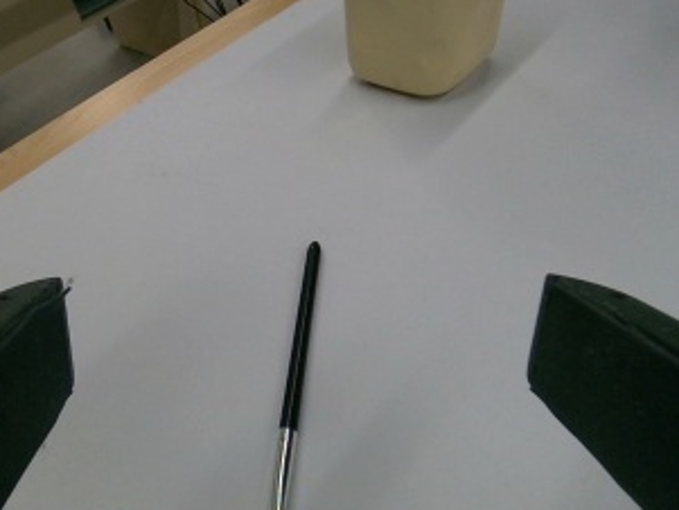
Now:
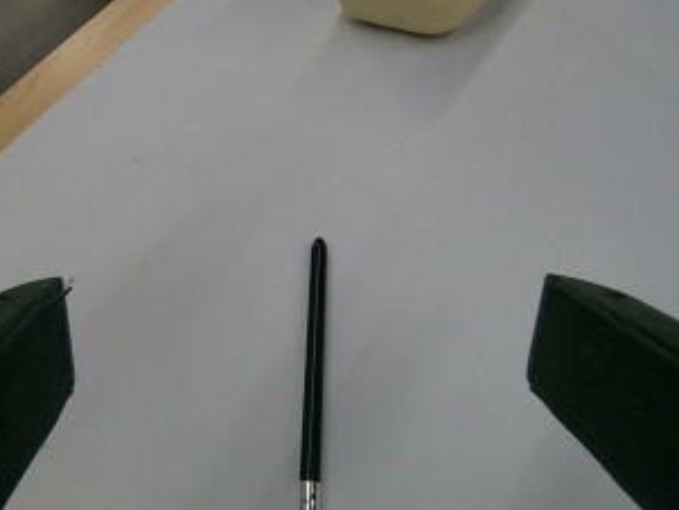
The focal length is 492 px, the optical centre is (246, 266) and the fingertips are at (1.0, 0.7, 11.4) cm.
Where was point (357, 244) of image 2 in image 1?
[351, 250]
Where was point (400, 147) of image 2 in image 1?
[392, 178]
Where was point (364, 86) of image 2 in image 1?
[365, 132]
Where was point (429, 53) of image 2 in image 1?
[423, 110]
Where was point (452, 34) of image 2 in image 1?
[443, 97]
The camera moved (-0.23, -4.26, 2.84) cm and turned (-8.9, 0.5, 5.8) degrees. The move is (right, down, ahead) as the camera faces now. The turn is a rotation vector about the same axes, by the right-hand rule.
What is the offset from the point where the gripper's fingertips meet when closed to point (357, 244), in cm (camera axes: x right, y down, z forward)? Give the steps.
Same point in image 1: (351, 250)
Lens distortion: small
With the camera's turn undone = (351, 250) rotated by (8.9, -0.5, -5.8) degrees = (342, 162)
Parallax in y = 162 - 244 = -82 px
Pixels from centre = 162 - 266 = -104 px
Depth = (focal length * move down - pixels from centre * move ahead) / parallax = (492 * (-4.26) - (-104) * 2.84) / (-82) = (-2095.92 - (-295.36)) / (-82) = -1800.56 / (-82) = 22.0 cm
Right of the camera = (x - centre x) * depth / focal length = (357 - 246) * 22.0 / 492 = 5.0 cm
Down from the camera = (y - centre y) * depth / focal length = (244 - 266) * 22.0 / 492 = -1.0 cm
Offset = (right, down, depth) - fingertips = (5.0, -1.0, 22.0) - (1.0, 0.7, 11.4) = (4.0, -1.7, 10.6) cm
Is that point where the fingertips would close? no
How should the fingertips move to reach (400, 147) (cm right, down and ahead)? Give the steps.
Same point in image 1: (392, 178)
Lens distortion: small
With the camera's turn undone = (392, 178) rotated by (8.9, -0.5, -5.8) degrees = (380, 82)
Parallax in y = 82 - 147 = -65 px
Pixels from centre = 82 - 266 = -184 px
Depth = (focal length * move down - pixels from centre * move ahead) / parallax = (492 * (-4.26) - (-184) * 2.84) / (-65) = (-2095.92 - (-522.56)) / (-65) = -1573.36 / (-65) = 24.2 cm
Right of the camera = (x - centre x) * depth / focal length = (400 - 246) * 24.2 / 492 = 7.6 cm
Down from the camera = (y - centre y) * depth / focal length = (147 - 266) * 24.2 / 492 = -5.9 cm
Offset = (right, down, depth) - fingertips = (7.6, -5.9, 24.2) - (1.0, 0.7, 11.4) = (6.6, -6.6, 12.8) cm
Is that point where the fingertips would close? no
